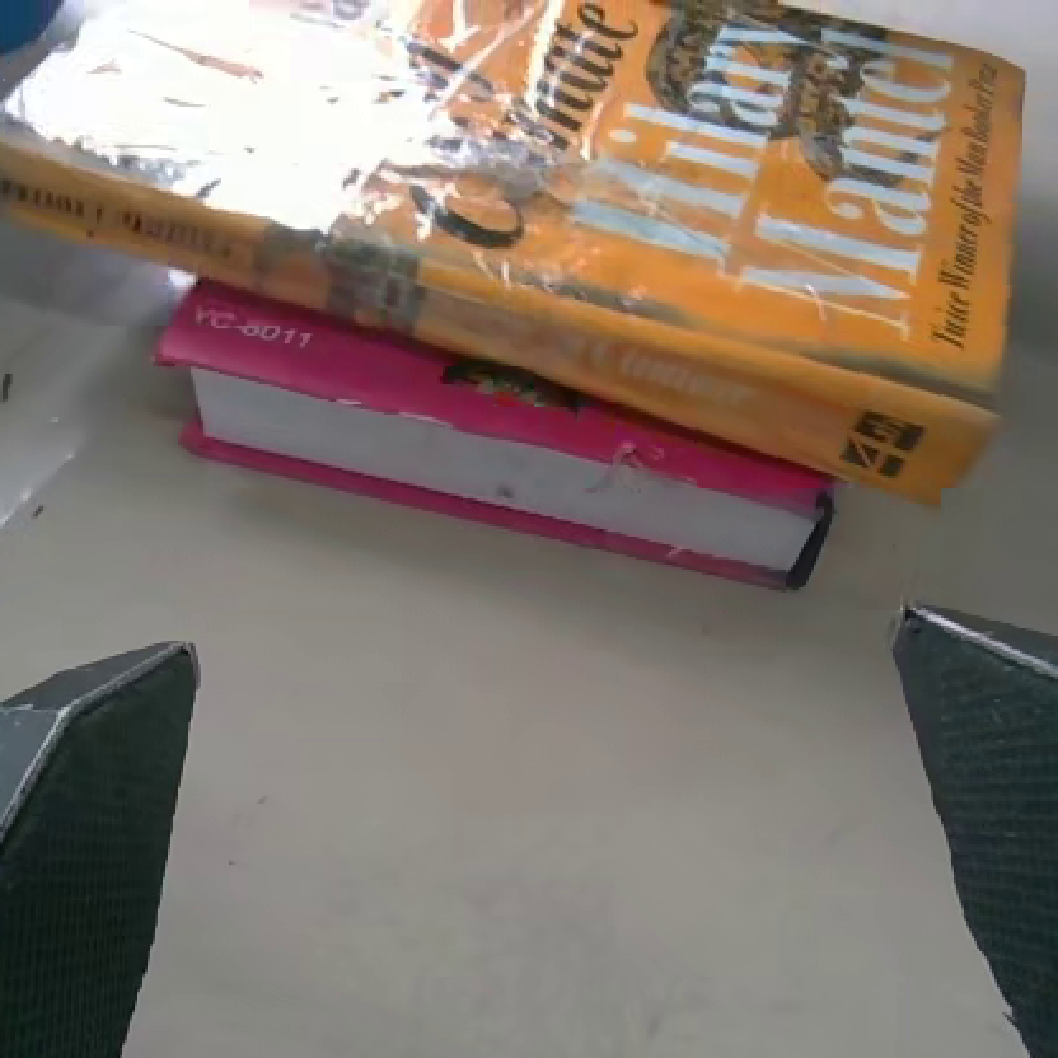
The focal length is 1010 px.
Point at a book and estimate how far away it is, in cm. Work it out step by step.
Position in the image: (326, 400)
Edges: (159, 355), (823, 540)
Span in pixels = sqrt((823 - 159)^2 + (540 - 355)^2) = 689 px
Physical span ≈ 15.9 cm
Depth = focal length * physical span / span in pixels = 1010 * 15.9 / 689 = 23.3 cm
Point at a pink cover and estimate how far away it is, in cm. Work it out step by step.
Position in the image: (235, 331)
Edges: (173, 319), (804, 468)
Span in pixels = sqrt((804 - 173)^2 + (468 - 319)^2) = 648 px
Physical span ≈ 14.9 cm
Depth = focal length * physical span / span in pixels = 1010 * 14.9 / 648 = 23.2 cm
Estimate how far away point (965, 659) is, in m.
0.088
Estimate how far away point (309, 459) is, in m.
0.248
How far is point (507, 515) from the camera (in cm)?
24.3
